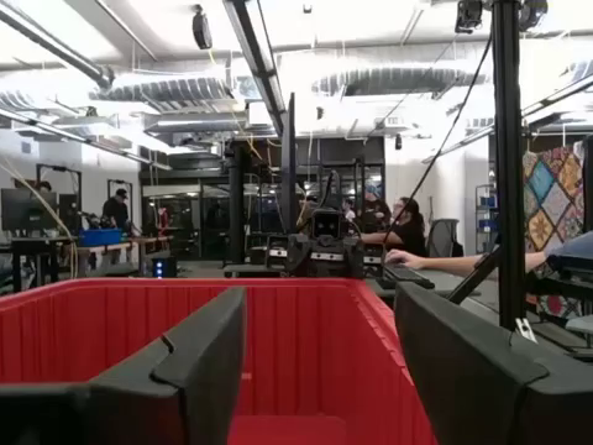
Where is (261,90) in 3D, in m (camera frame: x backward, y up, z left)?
(-3.615, 1.189, 0.323)

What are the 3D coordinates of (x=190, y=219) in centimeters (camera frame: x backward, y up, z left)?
(-581.5, 4.5, 155.6)

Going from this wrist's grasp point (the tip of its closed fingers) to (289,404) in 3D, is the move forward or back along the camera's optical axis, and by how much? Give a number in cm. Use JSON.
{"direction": "forward", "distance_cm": 43.9}

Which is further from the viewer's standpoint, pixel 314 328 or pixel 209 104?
pixel 209 104

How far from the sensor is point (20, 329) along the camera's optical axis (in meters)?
0.451

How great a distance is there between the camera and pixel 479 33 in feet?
13.736

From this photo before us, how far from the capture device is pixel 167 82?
4.501 m

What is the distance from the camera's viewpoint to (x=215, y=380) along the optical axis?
0.241 feet

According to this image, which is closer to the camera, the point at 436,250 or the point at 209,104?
the point at 436,250

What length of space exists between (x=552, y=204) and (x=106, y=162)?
5.421 m

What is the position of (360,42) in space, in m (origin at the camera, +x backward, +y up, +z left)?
(-4.358, 1.943, -0.682)

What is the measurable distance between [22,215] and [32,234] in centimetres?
20.6

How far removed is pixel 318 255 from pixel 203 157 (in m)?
5.536

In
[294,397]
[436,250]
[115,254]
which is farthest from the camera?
[115,254]

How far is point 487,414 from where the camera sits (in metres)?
0.069

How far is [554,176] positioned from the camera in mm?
3652

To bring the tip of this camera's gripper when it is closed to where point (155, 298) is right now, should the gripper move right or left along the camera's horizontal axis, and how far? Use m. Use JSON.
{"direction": "left", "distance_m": 0.212}

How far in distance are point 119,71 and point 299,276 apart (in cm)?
472.8

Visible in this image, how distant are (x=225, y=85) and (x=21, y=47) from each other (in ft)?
7.088

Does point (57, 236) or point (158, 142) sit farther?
point (158, 142)

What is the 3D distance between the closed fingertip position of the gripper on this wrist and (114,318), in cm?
54.6

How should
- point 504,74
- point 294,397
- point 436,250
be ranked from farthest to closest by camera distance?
point 436,250
point 504,74
point 294,397

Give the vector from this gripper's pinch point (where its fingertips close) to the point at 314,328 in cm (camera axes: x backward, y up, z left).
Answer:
(-44.7, -12.7, -1.9)

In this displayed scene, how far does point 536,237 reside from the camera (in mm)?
3856

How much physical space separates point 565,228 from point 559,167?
1.778ft

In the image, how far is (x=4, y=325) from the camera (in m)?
0.429

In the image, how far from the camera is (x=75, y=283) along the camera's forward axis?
1.859 feet
